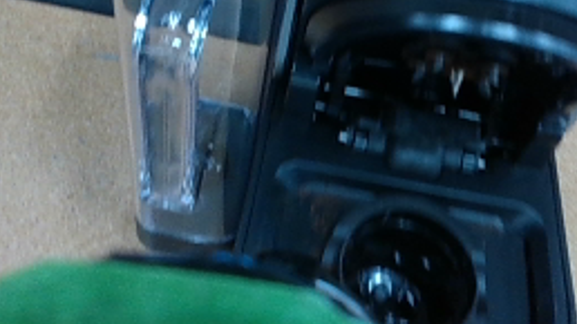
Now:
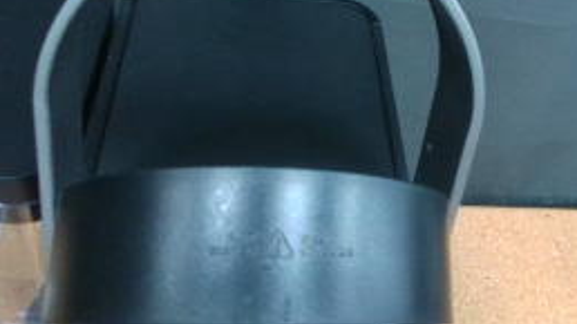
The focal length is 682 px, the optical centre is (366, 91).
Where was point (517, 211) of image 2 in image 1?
out of view
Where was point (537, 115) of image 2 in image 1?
out of view
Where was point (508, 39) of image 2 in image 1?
out of view
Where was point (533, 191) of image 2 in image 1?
out of view
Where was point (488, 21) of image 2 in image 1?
out of view
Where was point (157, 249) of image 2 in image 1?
out of view
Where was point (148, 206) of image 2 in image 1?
out of view
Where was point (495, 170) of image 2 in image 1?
out of view
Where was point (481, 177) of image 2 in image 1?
out of view
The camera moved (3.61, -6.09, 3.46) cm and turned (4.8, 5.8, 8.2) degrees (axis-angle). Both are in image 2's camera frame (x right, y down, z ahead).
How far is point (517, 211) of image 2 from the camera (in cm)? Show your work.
In image 1: out of view, so can't triangulate
Depth by eye ≈ 66.2 cm
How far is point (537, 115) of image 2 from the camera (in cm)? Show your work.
In image 1: out of view, so can't triangulate
Depth by eye ≈ 62.4 cm
